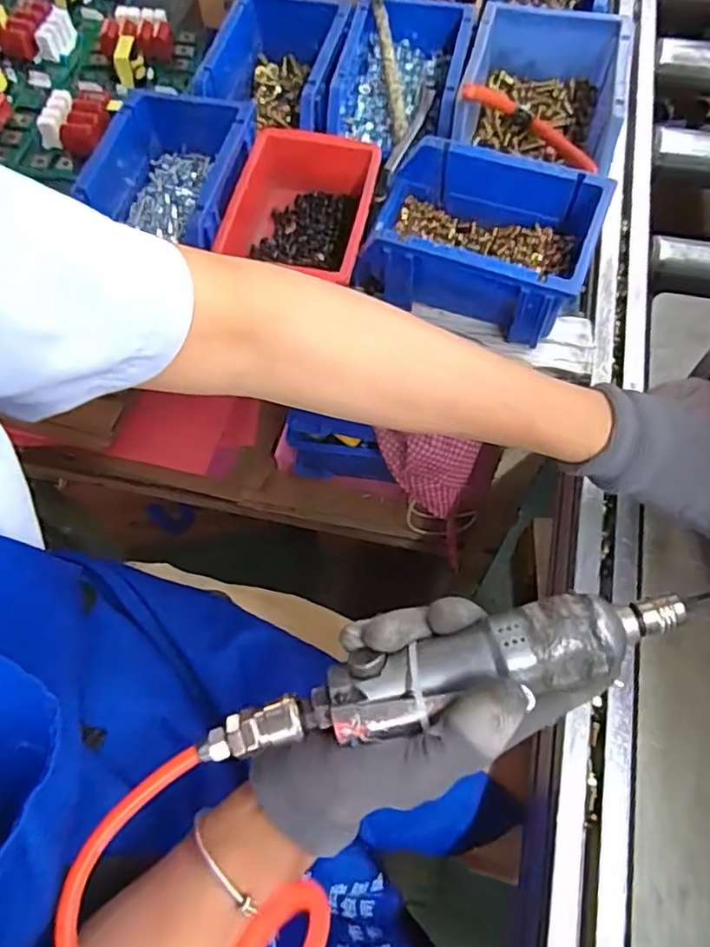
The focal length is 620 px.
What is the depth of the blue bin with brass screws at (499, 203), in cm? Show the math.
Opposite edges: (384, 206), (589, 270)
Real size ≈ 15.3 cm
Size in the image = √((589 - 384)² + (270 - 206)²) = 215 px
Depth = focal length · real size / size in the image = 620 · 15.3 / 215 = 44.1 cm
